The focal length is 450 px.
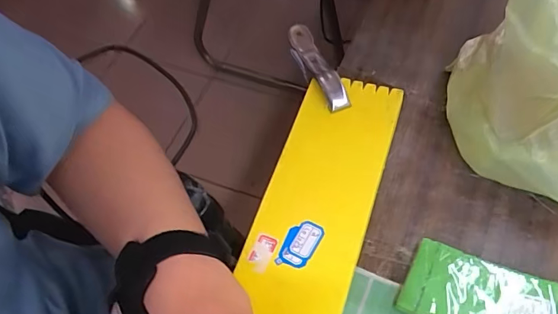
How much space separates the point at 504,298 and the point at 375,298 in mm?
86

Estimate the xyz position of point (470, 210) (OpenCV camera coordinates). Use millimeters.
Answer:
(147, 40, 328)

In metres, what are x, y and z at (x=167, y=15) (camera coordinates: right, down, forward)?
(-0.351, -0.452, 1.550)

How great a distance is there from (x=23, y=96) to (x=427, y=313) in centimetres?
29.1

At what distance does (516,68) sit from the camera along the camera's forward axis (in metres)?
0.280

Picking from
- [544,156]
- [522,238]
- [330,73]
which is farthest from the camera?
[330,73]

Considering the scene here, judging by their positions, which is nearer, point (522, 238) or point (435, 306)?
point (435, 306)

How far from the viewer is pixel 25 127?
0.310m

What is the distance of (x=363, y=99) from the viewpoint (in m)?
0.379

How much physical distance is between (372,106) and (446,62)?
3.38 inches

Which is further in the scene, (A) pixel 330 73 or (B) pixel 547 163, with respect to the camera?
(A) pixel 330 73

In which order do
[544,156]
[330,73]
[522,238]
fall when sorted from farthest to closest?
[330,73] → [522,238] → [544,156]

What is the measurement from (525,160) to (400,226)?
10.0cm

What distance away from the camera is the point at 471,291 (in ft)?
0.930

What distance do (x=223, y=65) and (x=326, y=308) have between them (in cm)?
112.9

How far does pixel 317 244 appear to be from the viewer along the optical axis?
0.320m

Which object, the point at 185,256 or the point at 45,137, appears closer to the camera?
the point at 185,256

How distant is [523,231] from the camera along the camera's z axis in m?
0.316

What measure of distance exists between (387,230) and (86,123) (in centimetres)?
23.3

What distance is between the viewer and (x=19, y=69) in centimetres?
30.3

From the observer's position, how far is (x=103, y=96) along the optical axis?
0.377 meters

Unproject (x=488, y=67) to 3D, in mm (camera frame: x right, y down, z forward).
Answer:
(144, -62, 300)

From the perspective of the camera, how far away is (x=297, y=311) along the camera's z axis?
297 millimetres
